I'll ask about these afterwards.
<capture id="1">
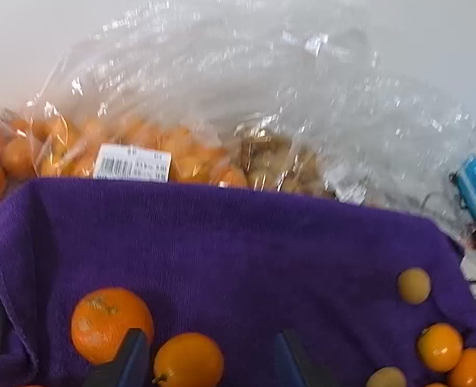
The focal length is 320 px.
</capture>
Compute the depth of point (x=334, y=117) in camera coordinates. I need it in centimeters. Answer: ~28.4 cm
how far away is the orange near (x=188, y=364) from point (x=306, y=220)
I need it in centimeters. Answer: ~13.5 cm
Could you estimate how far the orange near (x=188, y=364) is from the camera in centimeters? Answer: ~12.2 cm
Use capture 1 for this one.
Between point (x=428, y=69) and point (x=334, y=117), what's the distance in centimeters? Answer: ~18.6 cm
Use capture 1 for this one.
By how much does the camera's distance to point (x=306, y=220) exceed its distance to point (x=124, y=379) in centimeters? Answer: ~15.0 cm
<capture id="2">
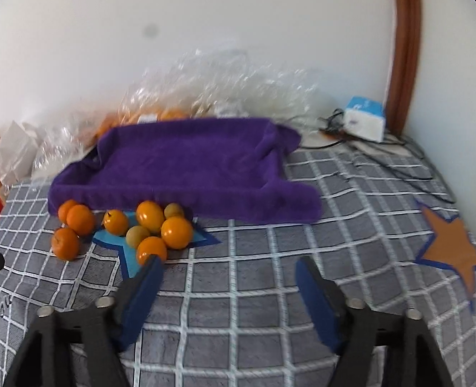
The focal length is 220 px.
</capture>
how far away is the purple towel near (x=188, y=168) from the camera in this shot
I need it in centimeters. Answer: ~32.7 cm
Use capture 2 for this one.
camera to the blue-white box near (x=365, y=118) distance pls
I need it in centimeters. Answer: ~37.7 cm
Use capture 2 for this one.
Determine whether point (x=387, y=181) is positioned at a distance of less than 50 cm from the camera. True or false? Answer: true
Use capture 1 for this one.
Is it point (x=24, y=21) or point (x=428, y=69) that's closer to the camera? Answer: point (x=24, y=21)
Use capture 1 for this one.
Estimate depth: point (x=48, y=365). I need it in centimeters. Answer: ~12.2 cm
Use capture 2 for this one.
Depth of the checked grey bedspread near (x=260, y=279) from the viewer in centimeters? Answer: ~19.7 cm
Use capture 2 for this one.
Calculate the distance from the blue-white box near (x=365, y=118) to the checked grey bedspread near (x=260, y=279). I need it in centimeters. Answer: ~38.0 cm
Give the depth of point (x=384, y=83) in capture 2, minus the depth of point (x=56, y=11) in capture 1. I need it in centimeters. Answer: 24.0 cm
